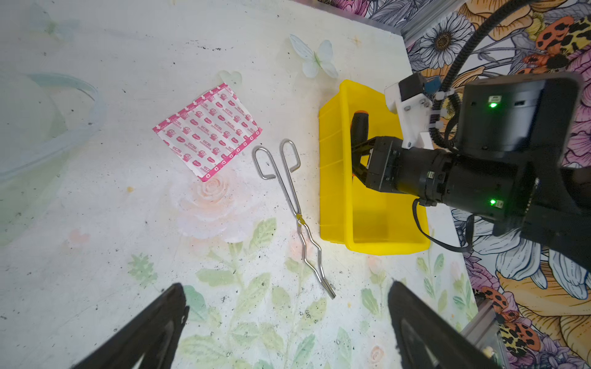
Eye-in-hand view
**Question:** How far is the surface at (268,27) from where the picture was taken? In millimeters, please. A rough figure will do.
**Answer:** Approximately 366 mm.

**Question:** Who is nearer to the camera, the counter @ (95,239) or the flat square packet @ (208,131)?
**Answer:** The counter.

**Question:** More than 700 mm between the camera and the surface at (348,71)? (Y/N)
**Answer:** N.

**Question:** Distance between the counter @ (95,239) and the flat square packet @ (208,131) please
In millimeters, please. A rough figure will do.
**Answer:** Approximately 163 mm.

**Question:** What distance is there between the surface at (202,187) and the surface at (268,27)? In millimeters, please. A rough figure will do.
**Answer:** Approximately 288 mm.

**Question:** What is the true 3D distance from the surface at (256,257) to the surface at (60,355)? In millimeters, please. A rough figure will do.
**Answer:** Approximately 192 mm.

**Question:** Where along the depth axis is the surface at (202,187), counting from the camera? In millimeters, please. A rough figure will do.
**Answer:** Approximately 267 mm.

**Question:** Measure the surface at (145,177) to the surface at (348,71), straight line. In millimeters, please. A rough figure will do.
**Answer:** Approximately 418 mm.

